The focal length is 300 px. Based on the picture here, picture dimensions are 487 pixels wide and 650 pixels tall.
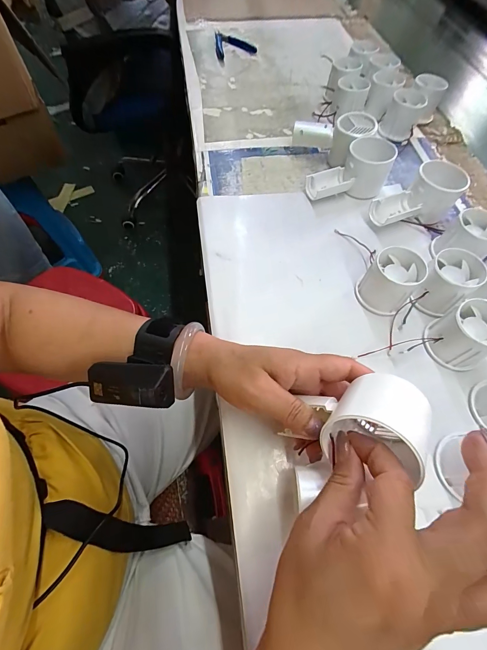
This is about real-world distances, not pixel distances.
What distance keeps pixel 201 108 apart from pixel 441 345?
0.520 m

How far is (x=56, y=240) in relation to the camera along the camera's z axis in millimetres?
1050

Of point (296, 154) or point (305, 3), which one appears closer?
point (296, 154)

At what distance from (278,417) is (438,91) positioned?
58.3 centimetres

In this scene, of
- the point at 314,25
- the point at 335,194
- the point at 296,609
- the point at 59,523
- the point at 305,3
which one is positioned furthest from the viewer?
the point at 305,3

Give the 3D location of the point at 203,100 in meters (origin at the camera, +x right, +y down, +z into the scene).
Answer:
(-0.070, -0.393, 0.531)

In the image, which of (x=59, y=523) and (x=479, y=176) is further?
(x=479, y=176)

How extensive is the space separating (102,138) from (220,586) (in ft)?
5.388

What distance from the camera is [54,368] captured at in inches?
10.90

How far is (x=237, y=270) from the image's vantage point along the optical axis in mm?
356

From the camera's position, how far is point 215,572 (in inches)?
13.72

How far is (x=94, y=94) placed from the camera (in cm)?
92.3

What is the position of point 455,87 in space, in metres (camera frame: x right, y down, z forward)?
(0.854, -0.956, 1.213)

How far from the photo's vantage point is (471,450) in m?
0.155

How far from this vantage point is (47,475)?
0.286m

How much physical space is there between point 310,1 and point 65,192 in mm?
1222

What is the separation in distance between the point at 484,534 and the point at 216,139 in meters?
0.530

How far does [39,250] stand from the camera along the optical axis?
778mm

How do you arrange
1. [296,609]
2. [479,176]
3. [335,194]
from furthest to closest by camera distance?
1. [479,176]
2. [335,194]
3. [296,609]

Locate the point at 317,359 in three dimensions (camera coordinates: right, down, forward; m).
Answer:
(0.056, 0.026, 0.226)

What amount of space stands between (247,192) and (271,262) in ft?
0.413

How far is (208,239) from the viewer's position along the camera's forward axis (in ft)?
1.212
